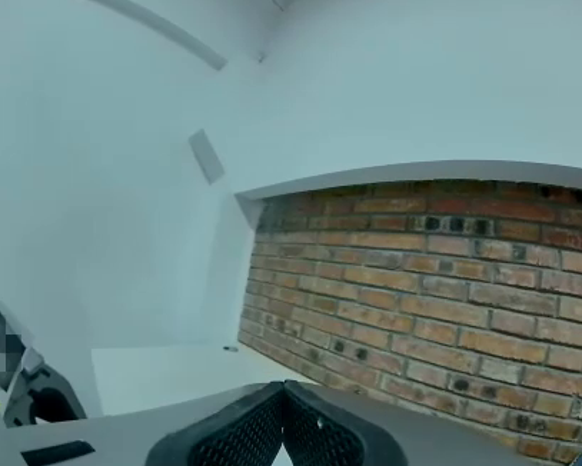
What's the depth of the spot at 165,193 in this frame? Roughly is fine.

about 81 centimetres

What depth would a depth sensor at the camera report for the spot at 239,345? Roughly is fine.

about 86 centimetres

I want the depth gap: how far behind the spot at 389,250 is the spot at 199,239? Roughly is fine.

about 25 centimetres

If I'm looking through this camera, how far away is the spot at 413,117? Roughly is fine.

about 53 centimetres

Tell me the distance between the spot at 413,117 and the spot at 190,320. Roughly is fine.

about 104 centimetres

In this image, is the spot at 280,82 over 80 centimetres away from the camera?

yes

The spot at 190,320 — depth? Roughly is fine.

about 79 centimetres

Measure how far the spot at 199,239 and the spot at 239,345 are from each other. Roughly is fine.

about 50 centimetres

